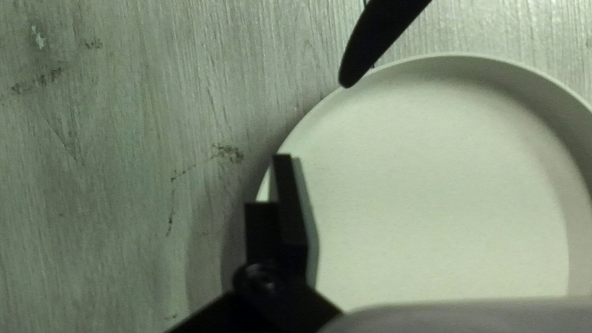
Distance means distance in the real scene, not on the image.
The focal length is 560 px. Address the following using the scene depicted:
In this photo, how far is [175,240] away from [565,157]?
265mm

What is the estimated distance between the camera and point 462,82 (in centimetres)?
37.9

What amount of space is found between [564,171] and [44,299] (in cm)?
36.2

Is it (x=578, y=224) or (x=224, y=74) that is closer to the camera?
(x=224, y=74)

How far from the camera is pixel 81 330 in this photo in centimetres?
37.0

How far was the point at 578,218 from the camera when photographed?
397mm

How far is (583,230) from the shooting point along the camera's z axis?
0.40m

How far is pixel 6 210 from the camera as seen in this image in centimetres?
36.0

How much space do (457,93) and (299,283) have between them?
30.4 cm

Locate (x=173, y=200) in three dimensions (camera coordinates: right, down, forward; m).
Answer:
(-0.083, 0.023, 0.372)

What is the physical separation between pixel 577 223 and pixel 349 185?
15.5 centimetres

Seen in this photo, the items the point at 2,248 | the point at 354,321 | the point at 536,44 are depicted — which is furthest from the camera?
the point at 536,44

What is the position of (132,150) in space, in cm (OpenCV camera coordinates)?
(-11.1, -1.1, 36.7)

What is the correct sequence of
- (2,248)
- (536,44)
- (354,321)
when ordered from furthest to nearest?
(536,44)
(2,248)
(354,321)

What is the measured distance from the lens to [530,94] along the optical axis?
14.74 inches

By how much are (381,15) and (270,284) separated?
0.429ft

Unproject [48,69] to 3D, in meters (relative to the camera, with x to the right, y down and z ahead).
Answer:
(-0.165, -0.065, 0.359)

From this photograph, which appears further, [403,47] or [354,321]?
[403,47]

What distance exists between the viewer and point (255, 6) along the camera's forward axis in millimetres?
371

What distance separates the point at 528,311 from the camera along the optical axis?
0.08m

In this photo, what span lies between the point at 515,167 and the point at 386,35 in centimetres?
22.1

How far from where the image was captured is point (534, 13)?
392mm

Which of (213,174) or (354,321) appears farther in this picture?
(213,174)
